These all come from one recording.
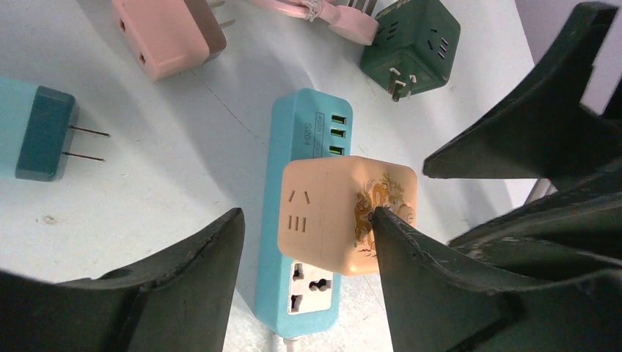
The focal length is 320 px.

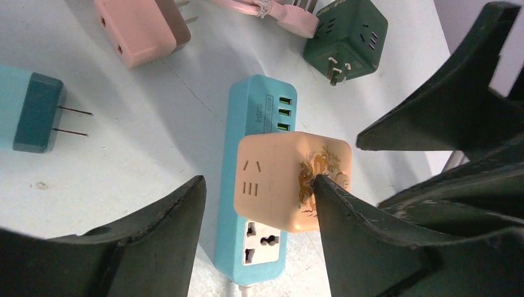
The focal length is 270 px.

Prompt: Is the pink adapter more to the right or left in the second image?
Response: left

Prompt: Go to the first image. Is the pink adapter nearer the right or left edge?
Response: left

